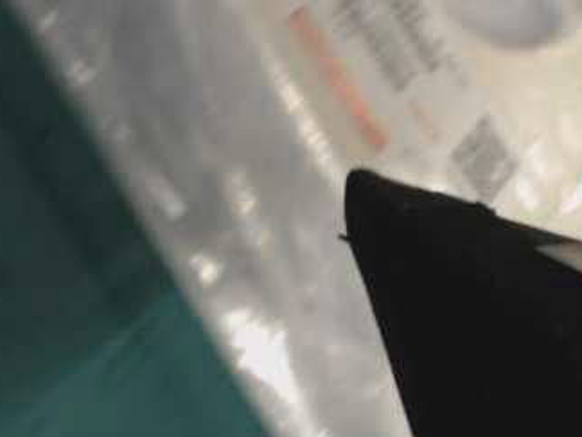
Estimate, in the real 3D scene, the distance from the spot at pixel x=451, y=72 to the spot at pixel x=428, y=124. (in cm)
1.2 centimeters.
Is the gap between the camera and the spot at pixel x=446, y=87 smaller than 50 centimeters?
[A] Yes
[B] No
A
Tell me the distance from the viewpoint to the spot at pixel x=324, y=119.
[A] 5.4 centimeters
[B] 19.4 centimeters
[C] 2.9 centimeters
[D] 10.2 centimeters
B
How far does the spot at pixel x=230, y=214 lie from the point of view of this shot?
[A] 18.2 centimeters
[B] 4.7 centimeters
[C] 9.2 centimeters
A
How far do you reckon the spot at pixel x=324, y=119 is from the spot at pixel x=230, y=214?
[A] 2.5 centimeters
[B] 4.5 centimeters
A
